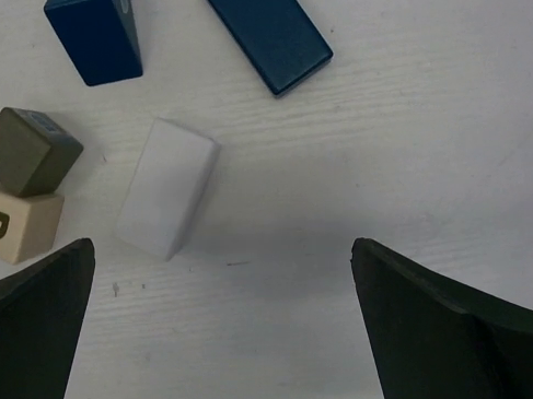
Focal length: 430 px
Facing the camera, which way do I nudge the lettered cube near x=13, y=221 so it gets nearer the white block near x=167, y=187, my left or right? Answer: left
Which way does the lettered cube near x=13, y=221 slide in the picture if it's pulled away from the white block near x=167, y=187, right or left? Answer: left
